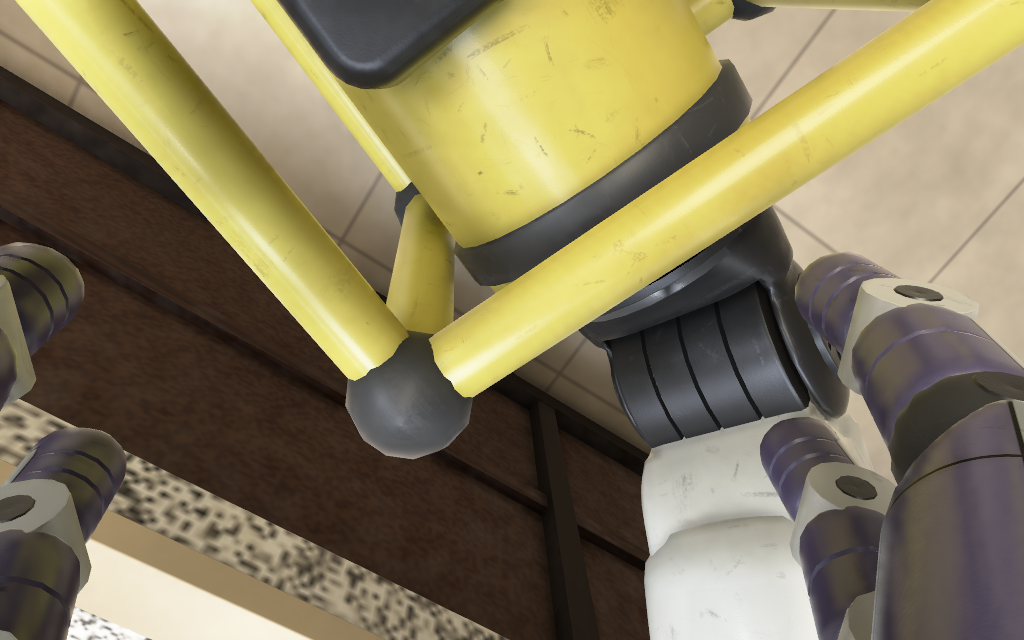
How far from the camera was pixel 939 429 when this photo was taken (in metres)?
0.109

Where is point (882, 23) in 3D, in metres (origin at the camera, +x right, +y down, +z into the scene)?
(0.763, -0.610, 1.313)

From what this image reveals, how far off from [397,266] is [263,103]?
1.144m

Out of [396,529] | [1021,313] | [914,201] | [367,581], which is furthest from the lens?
[1021,313]

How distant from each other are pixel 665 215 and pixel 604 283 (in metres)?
0.034

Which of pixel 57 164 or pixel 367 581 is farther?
pixel 57 164

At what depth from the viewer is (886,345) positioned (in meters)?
0.141

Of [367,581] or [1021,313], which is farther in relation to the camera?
[1021,313]

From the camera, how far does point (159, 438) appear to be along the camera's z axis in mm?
767

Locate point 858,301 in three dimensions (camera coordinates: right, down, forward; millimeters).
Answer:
(89, -5, 163)

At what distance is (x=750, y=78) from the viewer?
4.401 feet

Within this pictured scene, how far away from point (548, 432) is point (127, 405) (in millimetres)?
832

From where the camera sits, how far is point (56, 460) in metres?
0.180

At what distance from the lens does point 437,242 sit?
38.1 cm

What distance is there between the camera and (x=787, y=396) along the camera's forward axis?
0.347 meters

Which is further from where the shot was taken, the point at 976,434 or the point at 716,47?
the point at 716,47

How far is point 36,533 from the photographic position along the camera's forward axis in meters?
0.155

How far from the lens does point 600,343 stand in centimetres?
41.2

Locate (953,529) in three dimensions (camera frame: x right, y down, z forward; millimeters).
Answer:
(54, 26, 79)

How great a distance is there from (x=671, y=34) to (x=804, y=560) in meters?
0.231

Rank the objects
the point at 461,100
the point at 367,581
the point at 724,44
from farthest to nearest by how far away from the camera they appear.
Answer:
the point at 724,44, the point at 367,581, the point at 461,100

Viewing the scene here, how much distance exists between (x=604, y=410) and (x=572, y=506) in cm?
46.0

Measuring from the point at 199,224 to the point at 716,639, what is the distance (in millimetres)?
1299
